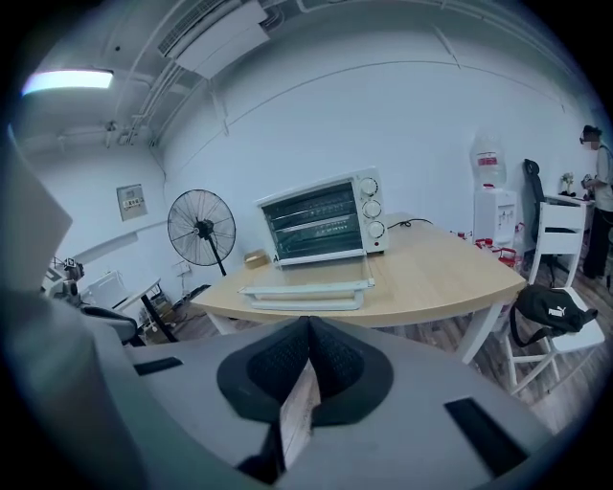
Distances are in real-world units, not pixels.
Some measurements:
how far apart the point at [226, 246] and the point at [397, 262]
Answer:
Approximately 155.7 cm.
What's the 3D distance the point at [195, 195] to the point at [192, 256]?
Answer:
Approximately 61.3 cm.
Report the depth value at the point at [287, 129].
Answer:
Approximately 113.5 cm.
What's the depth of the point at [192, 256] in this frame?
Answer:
Approximately 126.5 cm.
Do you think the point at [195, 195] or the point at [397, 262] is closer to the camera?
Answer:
The point at [397, 262].
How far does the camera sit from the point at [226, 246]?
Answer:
Approximately 144.2 cm.
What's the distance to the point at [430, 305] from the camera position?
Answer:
Approximately 20.7 cm.
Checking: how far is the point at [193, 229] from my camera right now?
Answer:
Approximately 123.9 cm.
